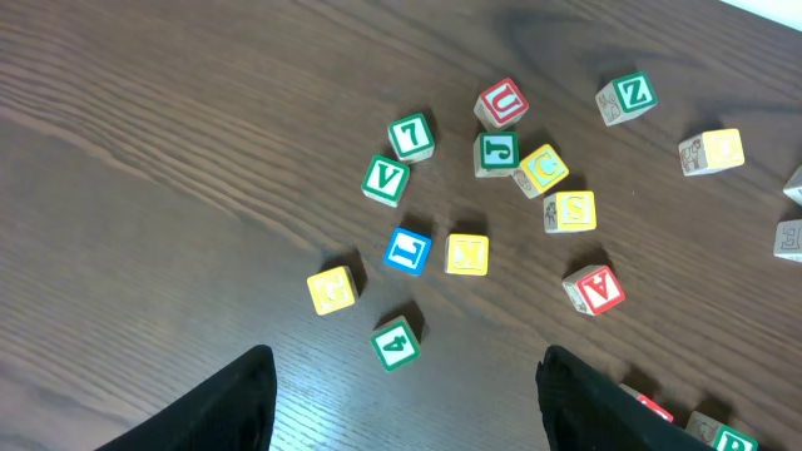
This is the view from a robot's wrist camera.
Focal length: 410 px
Keeping the gripper fixed, to line up with it the pale yellow cube at column 569, row 206 would have to be pushed in this view to the left.
With respect to the pale-yellow-topped cube at column 330, row 283, the fingertips show up on the right side of the frame.
